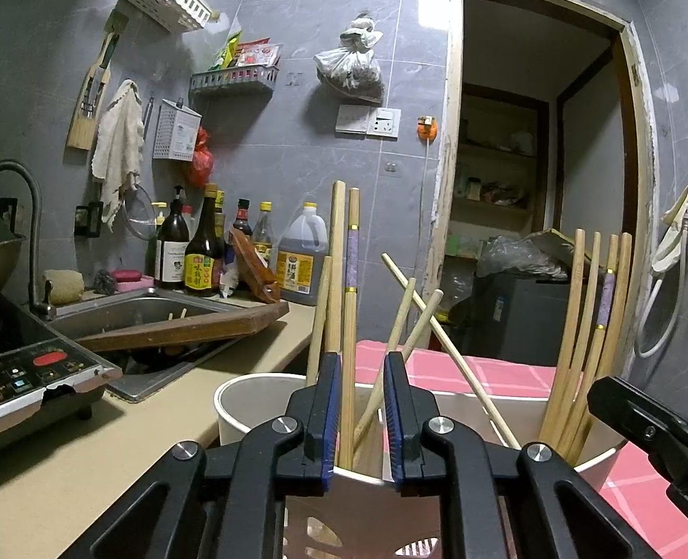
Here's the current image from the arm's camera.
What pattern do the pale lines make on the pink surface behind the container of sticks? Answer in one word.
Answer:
Grid
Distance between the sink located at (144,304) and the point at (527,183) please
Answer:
Around 2244mm
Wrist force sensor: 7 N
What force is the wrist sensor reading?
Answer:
7 N
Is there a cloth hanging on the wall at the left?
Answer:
Yes, a pale cloth is hanging there.
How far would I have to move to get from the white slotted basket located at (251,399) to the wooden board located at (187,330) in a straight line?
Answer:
Around 272mm
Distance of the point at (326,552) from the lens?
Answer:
Around 93mm
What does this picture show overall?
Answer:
A robot's black gripper fingers reach toward wooden sticks standing in a light-coloured container, in a kitchen with a sink, bottles and grey tiled walls.
